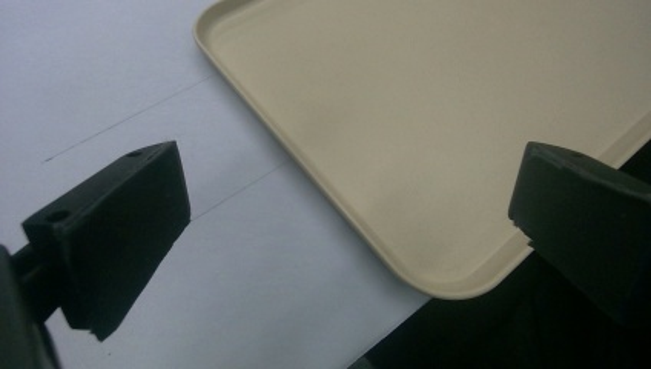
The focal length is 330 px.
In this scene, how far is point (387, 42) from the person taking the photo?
9.20 inches

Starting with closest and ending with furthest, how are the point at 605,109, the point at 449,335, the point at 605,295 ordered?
the point at 605,295
the point at 449,335
the point at 605,109

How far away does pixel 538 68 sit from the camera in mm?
222

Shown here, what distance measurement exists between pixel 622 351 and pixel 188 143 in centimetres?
23.7

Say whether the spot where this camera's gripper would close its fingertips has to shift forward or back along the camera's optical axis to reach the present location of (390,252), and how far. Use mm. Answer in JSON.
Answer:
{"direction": "forward", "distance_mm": 58}

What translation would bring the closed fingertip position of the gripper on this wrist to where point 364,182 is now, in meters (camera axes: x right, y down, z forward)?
(0.017, 0.003, 0.077)

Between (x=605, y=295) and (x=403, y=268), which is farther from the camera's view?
(x=403, y=268)

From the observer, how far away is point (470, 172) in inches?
7.37

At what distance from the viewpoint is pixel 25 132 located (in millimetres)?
201

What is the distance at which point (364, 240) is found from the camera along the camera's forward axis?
0.534 feet

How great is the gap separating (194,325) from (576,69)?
0.910 ft

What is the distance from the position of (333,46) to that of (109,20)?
0.170 meters

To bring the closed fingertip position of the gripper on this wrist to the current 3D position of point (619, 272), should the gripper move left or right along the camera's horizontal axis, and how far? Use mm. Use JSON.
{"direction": "right", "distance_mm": 49}

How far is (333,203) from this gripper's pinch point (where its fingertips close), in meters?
0.066

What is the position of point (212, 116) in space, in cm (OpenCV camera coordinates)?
(-7.0, -4.3, 20.6)

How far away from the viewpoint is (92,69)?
22.5cm

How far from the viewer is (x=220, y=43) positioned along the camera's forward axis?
0.233m

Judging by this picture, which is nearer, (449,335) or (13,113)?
(449,335)

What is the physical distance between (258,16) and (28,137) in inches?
6.61

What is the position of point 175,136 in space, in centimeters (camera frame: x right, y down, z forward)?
(-9.0, -2.9, 19.9)

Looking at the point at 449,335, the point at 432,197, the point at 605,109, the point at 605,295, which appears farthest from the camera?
the point at 605,109

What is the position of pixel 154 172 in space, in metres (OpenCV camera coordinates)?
(-0.039, -0.003, 0.076)

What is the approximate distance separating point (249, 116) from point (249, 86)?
2.3 cm

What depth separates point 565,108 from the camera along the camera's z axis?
20.7 centimetres

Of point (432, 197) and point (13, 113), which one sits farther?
point (13, 113)

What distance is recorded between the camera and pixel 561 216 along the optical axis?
0.072 meters
